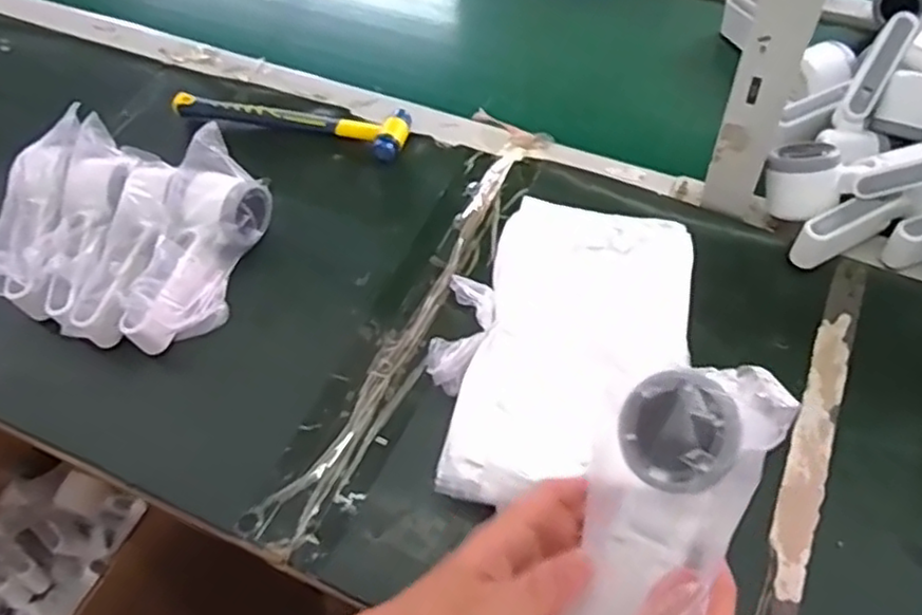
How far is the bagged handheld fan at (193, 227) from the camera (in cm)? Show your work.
Edges: (220, 130), (125, 340)
Real span parallel to the image plane ≈ 19.4 cm
Apparent span = √((220 - 125)² + (340 - 130)²) = 230 px
Focal length ≈ 700 px
Depth = focal length × real span / apparent span = 700 × 19.4 / 230 = 59.0 cm
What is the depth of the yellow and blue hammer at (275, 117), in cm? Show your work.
Edges: (177, 113), (411, 132)
Real span parallel to the image plane ≈ 23.7 cm
Apparent span = √((411 - 177)² + (132 - 113)²) = 235 px
Depth = focal length × real span / apparent span = 700 × 23.7 / 235 = 70.6 cm
